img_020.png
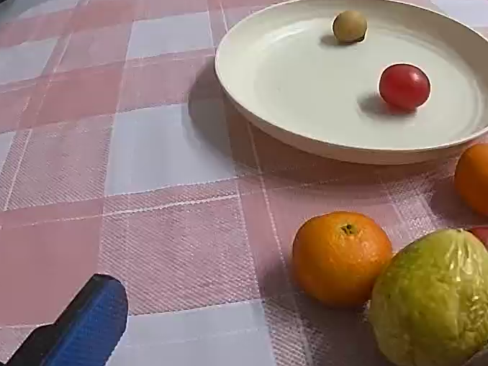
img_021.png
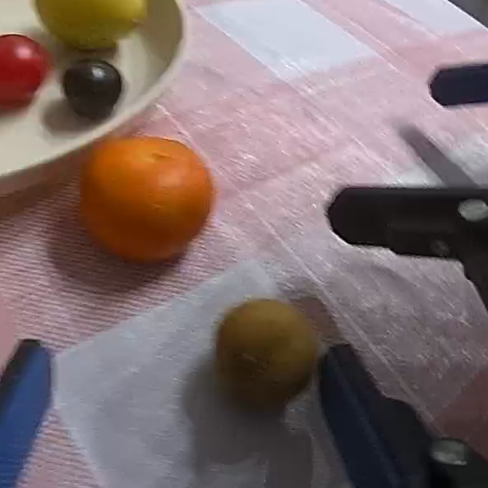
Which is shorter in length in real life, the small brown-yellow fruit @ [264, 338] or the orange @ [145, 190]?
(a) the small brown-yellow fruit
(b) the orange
a
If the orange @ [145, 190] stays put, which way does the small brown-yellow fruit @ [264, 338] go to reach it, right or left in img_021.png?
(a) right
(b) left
b
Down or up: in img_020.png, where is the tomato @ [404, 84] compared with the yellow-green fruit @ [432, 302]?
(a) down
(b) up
b
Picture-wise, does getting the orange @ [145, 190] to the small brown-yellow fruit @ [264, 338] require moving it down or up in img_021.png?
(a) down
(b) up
a
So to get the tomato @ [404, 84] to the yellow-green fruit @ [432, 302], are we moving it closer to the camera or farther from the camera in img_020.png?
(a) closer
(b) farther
a
